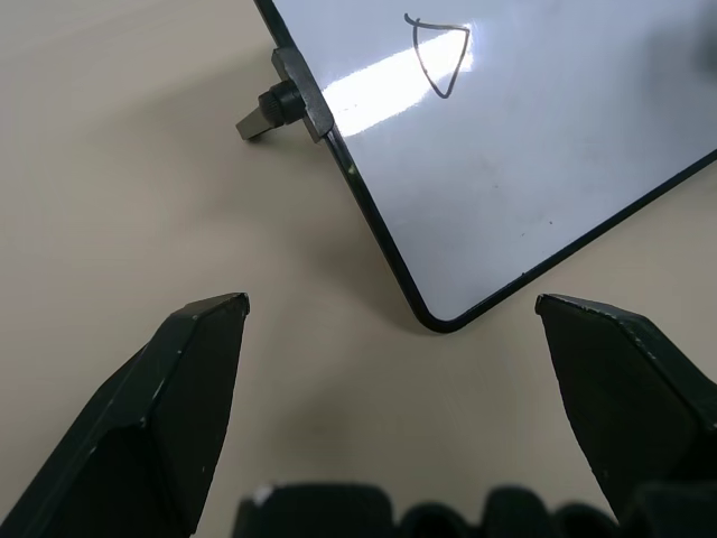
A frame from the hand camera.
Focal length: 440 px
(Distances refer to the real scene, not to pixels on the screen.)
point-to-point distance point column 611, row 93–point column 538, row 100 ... 37 millimetres.
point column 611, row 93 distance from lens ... 183 millimetres.
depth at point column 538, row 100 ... 173 millimetres.
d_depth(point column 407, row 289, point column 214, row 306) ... 74 millimetres.
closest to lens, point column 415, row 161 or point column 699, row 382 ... Point column 699, row 382.
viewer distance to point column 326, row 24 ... 148 millimetres.
